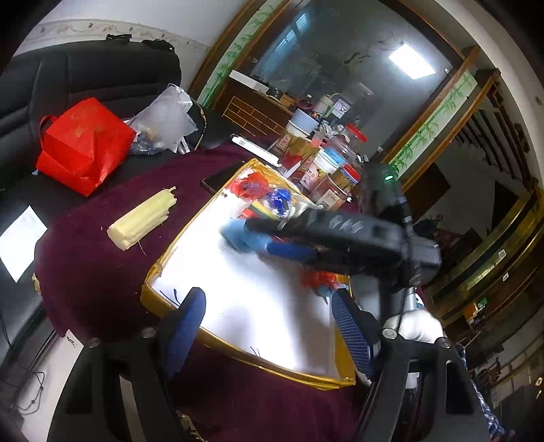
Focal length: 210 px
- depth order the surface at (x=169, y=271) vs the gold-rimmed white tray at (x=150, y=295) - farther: the surface at (x=169, y=271)
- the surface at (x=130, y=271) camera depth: 0.162 meters
